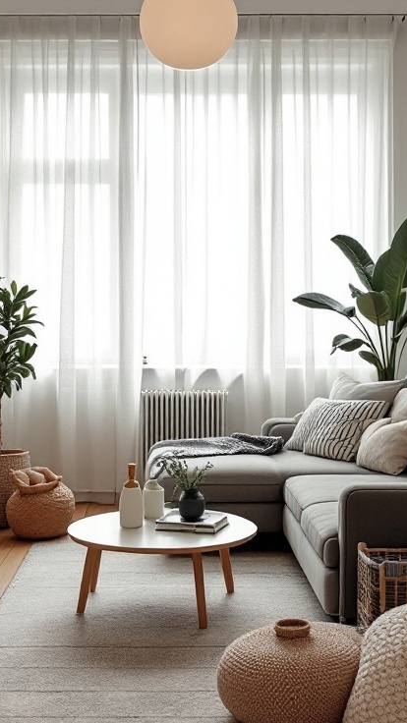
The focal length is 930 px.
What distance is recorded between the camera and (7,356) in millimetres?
5206

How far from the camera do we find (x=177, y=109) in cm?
566

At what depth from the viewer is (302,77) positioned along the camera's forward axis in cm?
569

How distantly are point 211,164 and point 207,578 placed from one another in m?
2.64

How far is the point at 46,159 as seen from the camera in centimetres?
563

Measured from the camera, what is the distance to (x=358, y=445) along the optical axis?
4.73 meters

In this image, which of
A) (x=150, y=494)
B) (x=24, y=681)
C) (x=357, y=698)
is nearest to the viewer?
(x=357, y=698)

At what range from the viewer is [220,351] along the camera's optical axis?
579 centimetres

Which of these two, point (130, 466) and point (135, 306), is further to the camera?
point (135, 306)

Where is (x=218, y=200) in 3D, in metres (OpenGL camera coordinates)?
(0.09, 0.99, -5.72)

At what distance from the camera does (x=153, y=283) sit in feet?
18.9

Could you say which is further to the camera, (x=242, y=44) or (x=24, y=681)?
(x=242, y=44)

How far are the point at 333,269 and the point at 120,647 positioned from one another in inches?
122

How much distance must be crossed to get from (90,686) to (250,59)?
13.1 ft

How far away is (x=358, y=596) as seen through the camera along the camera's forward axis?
325 cm

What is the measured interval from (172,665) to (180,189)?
10.8 feet

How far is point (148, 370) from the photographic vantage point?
5804 mm

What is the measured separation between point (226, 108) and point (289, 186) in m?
0.61

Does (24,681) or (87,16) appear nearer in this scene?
(24,681)

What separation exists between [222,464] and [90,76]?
256cm

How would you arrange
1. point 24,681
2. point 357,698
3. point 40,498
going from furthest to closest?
1. point 40,498
2. point 24,681
3. point 357,698

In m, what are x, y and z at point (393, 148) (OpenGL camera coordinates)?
(1.16, 1.30, -5.70)

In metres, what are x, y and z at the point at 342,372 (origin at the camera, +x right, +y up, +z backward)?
(0.81, -0.07, -5.46)
